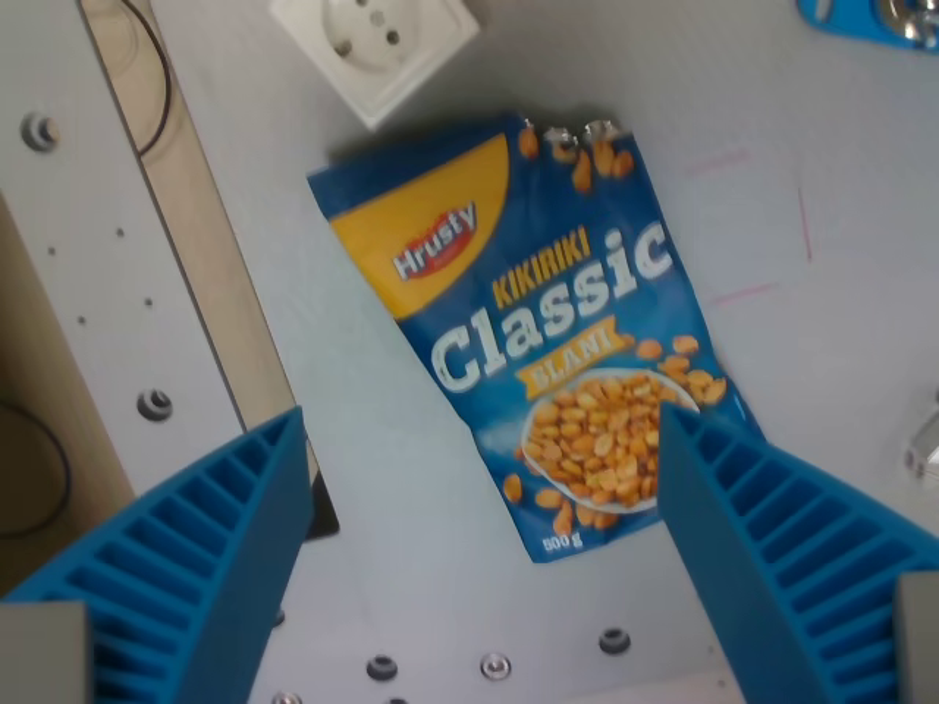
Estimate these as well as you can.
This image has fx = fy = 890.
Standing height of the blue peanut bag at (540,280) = 42 millimetres.
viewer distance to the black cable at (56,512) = 1548 millimetres.
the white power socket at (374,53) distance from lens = 370 millimetres.
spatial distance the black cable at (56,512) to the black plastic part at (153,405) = 1231 millimetres.
